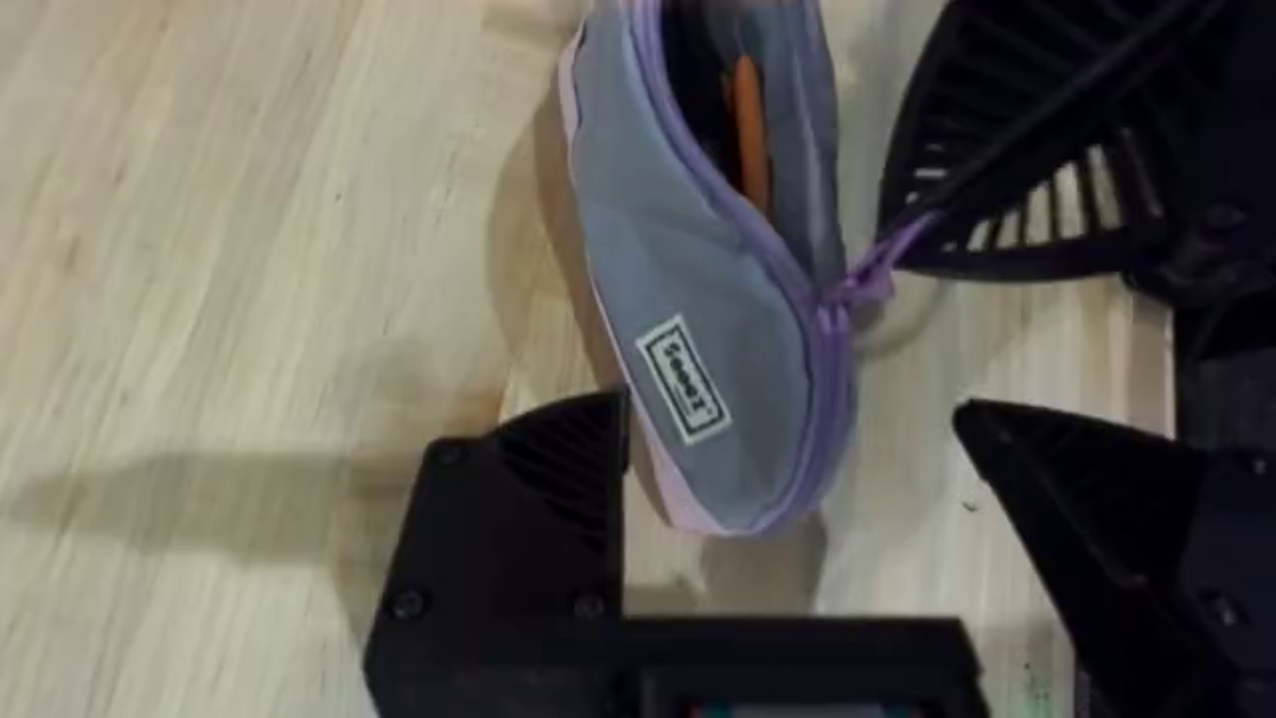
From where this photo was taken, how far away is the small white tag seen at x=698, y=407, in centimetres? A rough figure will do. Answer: around 25 cm
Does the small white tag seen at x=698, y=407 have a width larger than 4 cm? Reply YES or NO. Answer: NO
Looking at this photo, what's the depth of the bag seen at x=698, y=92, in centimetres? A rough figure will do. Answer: around 26 cm
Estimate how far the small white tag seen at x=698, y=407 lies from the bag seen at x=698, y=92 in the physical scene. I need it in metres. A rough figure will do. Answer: around 0.11 m
